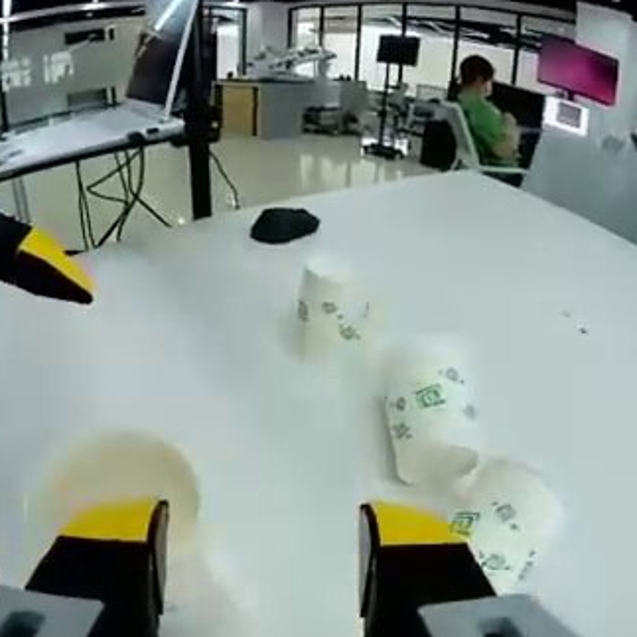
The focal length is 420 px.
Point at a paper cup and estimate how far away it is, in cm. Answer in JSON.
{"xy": [334, 310], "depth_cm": 31.5}
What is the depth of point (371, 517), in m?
0.103
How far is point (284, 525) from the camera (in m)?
0.227
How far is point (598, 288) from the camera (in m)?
0.488
